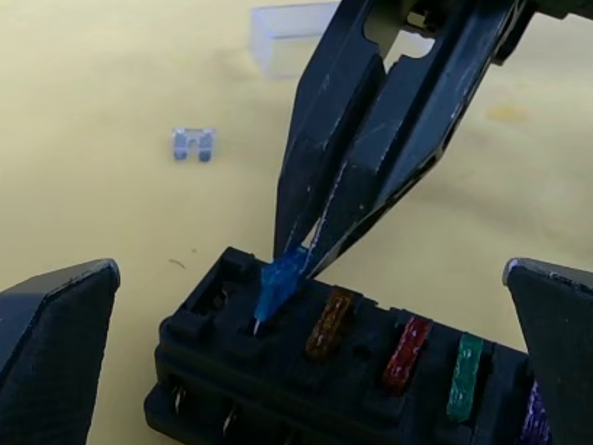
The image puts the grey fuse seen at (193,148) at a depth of 9.4 inches.
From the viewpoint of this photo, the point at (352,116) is 5.2 inches away.
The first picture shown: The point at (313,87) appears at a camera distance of 5.4 inches.
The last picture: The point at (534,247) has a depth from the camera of 8.1 inches.
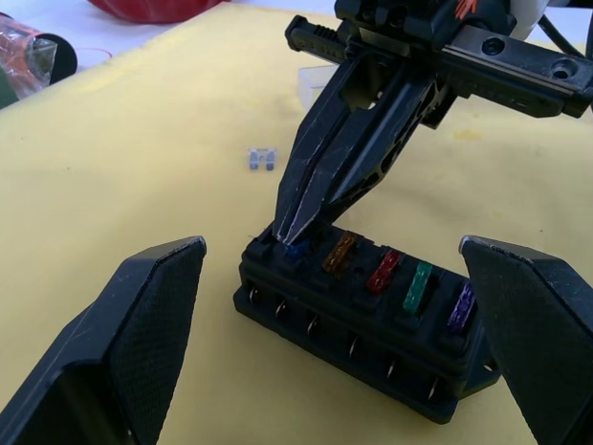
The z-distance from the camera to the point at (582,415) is 2.4 inches.
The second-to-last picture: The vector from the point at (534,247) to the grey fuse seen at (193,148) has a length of 5.4 inches.
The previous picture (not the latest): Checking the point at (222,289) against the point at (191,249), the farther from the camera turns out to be the point at (191,249).
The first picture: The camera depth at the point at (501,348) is 5.2 inches.
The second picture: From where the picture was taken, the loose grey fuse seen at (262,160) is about 9.5 inches away.
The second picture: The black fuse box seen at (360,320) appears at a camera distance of 5.1 inches.
